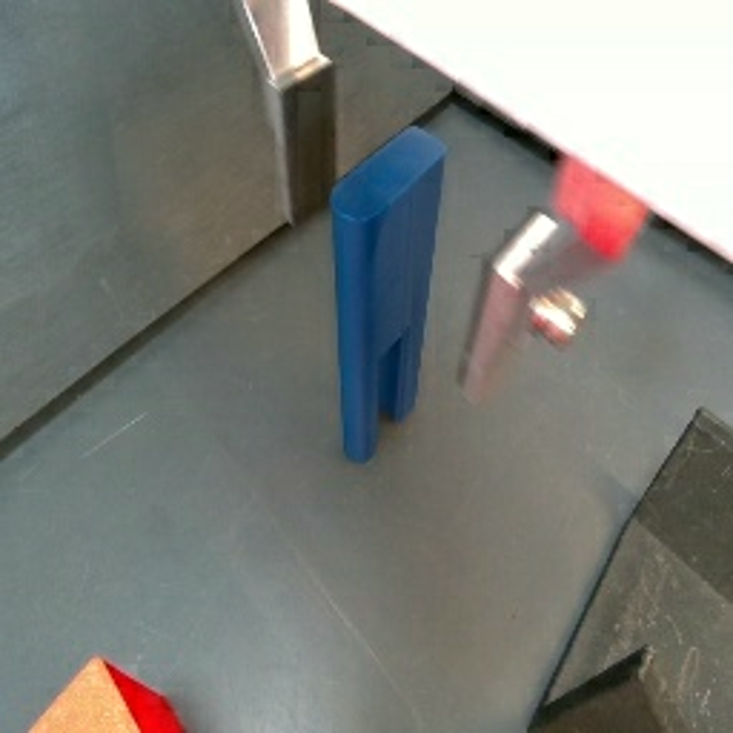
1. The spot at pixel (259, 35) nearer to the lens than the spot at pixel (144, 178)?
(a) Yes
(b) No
(a) Yes
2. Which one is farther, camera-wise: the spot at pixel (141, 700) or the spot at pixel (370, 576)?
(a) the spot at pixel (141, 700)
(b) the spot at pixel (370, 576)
(b) the spot at pixel (370, 576)
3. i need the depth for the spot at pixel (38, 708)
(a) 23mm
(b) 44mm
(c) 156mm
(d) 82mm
(c) 156mm
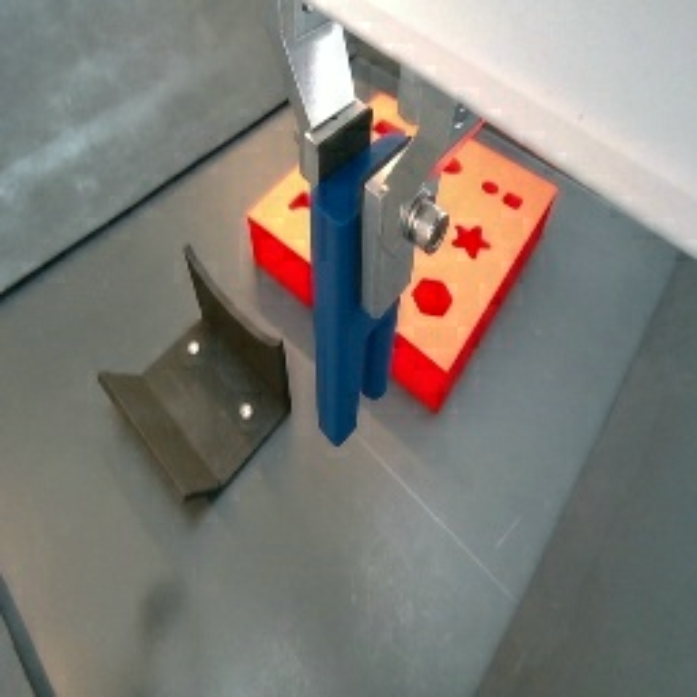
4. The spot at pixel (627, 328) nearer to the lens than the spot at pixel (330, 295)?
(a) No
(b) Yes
(a) No
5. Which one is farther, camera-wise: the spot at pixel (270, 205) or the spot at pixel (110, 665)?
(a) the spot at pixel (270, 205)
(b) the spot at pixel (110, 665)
(a) the spot at pixel (270, 205)
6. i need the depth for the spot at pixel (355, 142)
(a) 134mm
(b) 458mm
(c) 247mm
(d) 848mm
(a) 134mm
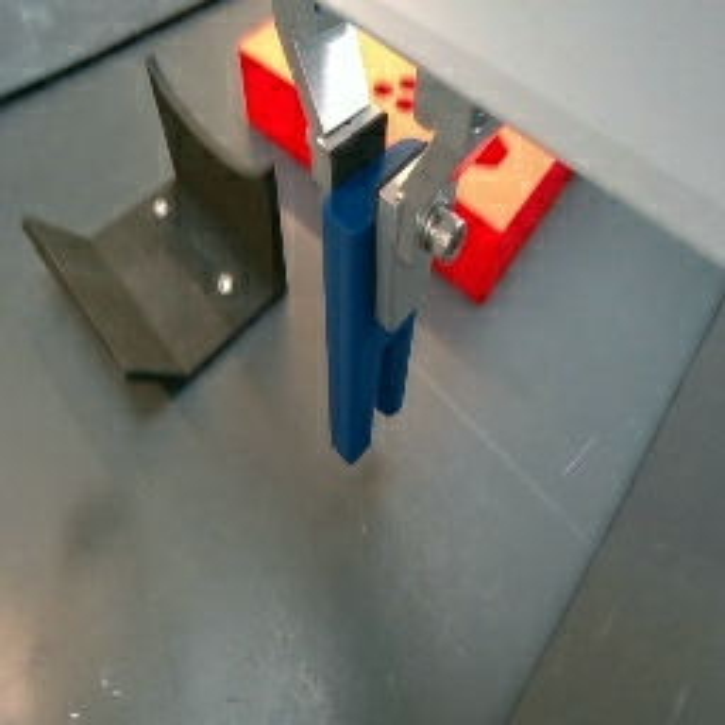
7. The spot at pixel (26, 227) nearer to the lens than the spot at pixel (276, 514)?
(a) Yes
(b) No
(b) No
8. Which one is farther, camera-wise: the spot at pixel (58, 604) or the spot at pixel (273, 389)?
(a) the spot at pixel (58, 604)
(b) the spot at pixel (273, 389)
(b) the spot at pixel (273, 389)
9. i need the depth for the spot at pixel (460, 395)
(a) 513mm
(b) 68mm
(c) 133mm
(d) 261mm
(d) 261mm
